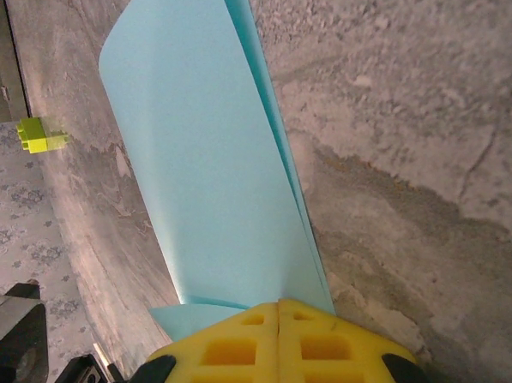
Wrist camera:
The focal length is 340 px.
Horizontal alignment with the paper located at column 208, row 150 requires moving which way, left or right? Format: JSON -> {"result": "left"}
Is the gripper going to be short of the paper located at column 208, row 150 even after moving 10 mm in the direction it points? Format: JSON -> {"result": true}
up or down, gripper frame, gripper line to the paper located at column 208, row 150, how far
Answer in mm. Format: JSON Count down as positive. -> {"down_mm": -40}
